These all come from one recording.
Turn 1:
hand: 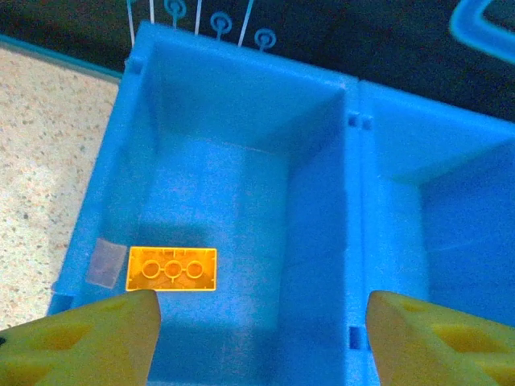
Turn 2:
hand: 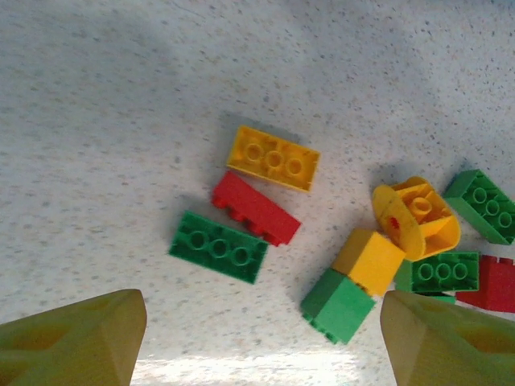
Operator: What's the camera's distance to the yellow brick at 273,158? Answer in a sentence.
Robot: Looking through the camera, the yellow brick at 273,158 is about 23.2 cm away.
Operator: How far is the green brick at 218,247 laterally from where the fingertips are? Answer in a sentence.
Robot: The sideways correction needed to align the end effector with the green brick at 218,247 is 3.1 cm to the left.
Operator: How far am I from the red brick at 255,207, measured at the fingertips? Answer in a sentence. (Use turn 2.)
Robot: The red brick at 255,207 lies roughly 12.3 cm from the fingertips.
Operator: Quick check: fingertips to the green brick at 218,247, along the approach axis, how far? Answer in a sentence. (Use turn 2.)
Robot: The gripper's remaining advance to be level with the green brick at 218,247 is 11.1 cm.
